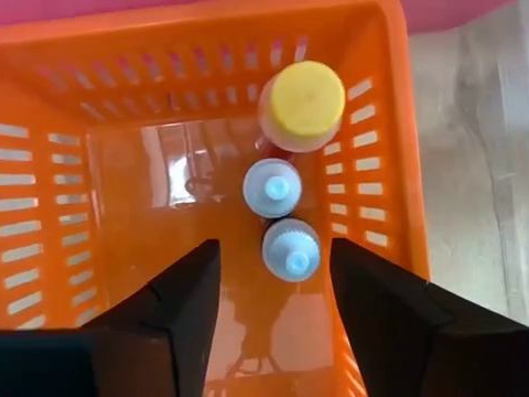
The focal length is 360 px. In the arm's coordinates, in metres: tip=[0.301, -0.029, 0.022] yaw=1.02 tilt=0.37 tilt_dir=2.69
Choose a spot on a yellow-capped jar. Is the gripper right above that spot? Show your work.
Yellow-capped jar: pixel (305, 105)
Spot straight below the gripper: (283, 257)
Gap right in the picture ≈ 0.002 m
Gap up in the picture ≈ 0.037 m
Picture right, in the arm's axes = (cos(yaw), sin(yaw)) = (cos(1.02), sin(1.02)) = (0.523, 0.852)
Picture up, in the arm's axes = (-sin(yaw), cos(yaw)) = (-0.852, 0.523)
Move = gap right × picture right + gap up × picture up = 0.002 × (0.523, 0.852) + 0.037 × (-0.852, 0.523) = (-0.030, 0.021) m
Target = tip + move = (0.301, -0.029) + (-0.030, 0.021) = (0.271, -0.008) m
Distance to move = √((-0.030)² + 0.021²) = 0.037 m
Lined up (within 0.02 m)? 0.037 ≥ 0.02, so no
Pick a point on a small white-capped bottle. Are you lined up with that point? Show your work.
Small white-capped bottle: pixel (292, 248)
Spot straight below the gripper: (283, 257)
Gap right in the picture ≈ 0.001 m
Gap up in the picture ≈ 0.004 m
Picture right, in the arm's axes = (cos(yaw), sin(yaw)) = (cos(1.02), sin(1.02)) = (0.523, 0.852)
Picture up, in the arm's axes = (-sin(yaw), cos(yaw)) = (-0.852, 0.523)
Move = gap right × picture right + gap up × picture up = 0.001 × (0.523, 0.852) + 0.004 × (-0.852, 0.523) = (-0.003, 0.003) m
Target = tip + move = (0.301, -0.029) + (-0.003, 0.003) = (0.298, -0.026) m
Distance to move = √((-0.003)² + 0.003²) = 0.004 m
Lined up (within 0.02 m)? 0.004 < 0.02, so yes
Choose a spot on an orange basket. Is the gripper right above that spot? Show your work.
Orange basket: pixel (32, 165)
Spot straight below the gripper: (283, 257)
Gap right in the picture ≈ -0.076 m
Gap up in the picture ≈ 0.027 m
Picture right, in the arm's axes = (cos(yaw), sin(yaw)) = (cos(1.02), sin(1.02)) = (0.523, 0.852)
Picture up, in the arm's axes = (-sin(yaw), cos(yaw)) = (-0.852, 0.523)
Move = gap right × picture right + gap up × picture up = -0.076 × (0.523, 0.852) + 0.027 × (-0.852, 0.523) = (-0.063, -0.051) m
Target = tip + move = (0.301, -0.029) + (-0.063, -0.051) = (0.238, -0.080) m
Distance to move = √((-0.063)² + (-0.051)²) = 0.081 m
Lined up (within 0.02 m)? 0.081 ≥ 0.02, so no
